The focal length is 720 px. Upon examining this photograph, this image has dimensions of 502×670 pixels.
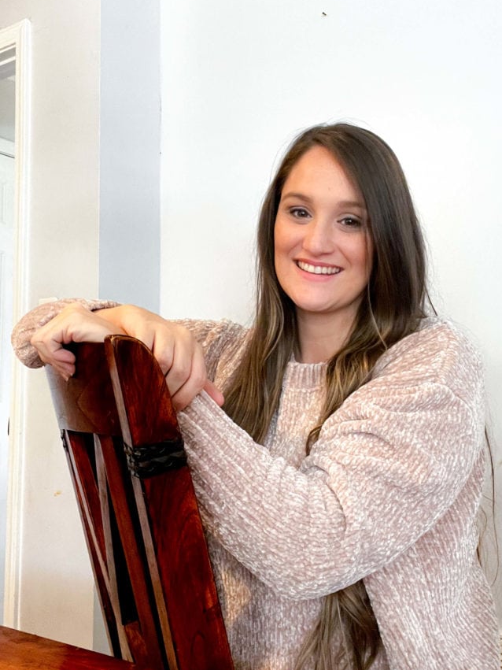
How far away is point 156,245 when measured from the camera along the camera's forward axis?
6.90 feet

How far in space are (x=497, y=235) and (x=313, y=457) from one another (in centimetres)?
92

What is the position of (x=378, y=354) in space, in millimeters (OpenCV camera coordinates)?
(188, 29, 1062)

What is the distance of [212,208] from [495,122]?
2.62 feet

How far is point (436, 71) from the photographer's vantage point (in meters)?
1.67

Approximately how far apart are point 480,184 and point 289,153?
0.57m

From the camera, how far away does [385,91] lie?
5.73 feet

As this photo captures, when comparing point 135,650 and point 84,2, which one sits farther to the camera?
point 84,2

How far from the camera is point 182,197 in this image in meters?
2.09

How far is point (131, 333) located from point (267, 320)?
0.47 meters

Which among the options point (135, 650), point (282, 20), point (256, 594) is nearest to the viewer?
point (135, 650)

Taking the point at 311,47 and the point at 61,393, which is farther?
the point at 311,47

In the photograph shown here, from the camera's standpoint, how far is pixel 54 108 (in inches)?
81.1

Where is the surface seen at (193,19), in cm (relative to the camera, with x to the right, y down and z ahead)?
(-17, -94, 212)

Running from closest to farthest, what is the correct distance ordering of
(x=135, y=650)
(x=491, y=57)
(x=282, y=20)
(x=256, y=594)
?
1. (x=135, y=650)
2. (x=256, y=594)
3. (x=491, y=57)
4. (x=282, y=20)

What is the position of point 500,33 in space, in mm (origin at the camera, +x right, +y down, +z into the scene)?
(561, -679, 1593)

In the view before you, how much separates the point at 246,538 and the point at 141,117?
5.23ft

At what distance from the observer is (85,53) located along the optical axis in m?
1.99

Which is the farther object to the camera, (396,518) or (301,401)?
(301,401)

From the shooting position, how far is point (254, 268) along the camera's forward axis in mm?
1912

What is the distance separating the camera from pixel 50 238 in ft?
6.65

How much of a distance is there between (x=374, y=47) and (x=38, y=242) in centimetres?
107

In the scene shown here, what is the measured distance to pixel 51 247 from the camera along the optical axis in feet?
6.63
